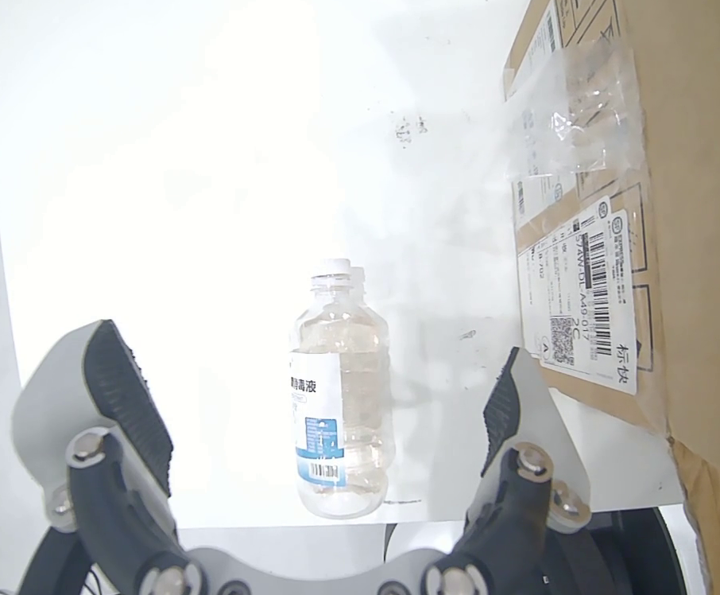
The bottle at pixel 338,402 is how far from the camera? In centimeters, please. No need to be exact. Approximately 25 cm.
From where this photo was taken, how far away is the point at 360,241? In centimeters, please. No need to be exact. Estimated at 31 cm.
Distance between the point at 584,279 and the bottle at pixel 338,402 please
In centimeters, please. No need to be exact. That's roughly 15 cm.
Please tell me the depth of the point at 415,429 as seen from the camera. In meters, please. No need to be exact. Roughly 0.31 m.
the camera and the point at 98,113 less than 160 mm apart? No
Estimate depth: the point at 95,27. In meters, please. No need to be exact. The camera is 0.34 m from the point at 95,27.
